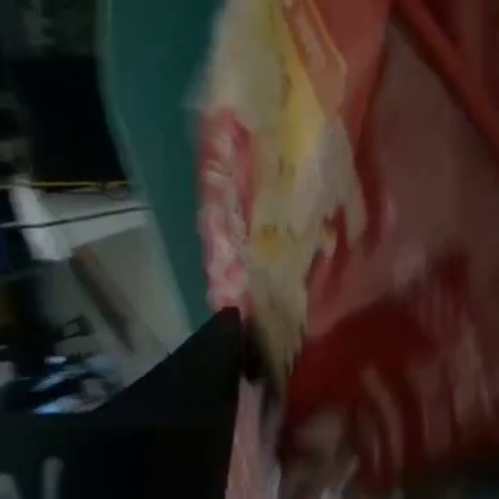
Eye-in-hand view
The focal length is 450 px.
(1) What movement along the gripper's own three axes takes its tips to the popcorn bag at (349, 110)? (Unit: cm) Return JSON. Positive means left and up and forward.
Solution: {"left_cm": -1.0, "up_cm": 5.2, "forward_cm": -0.4}
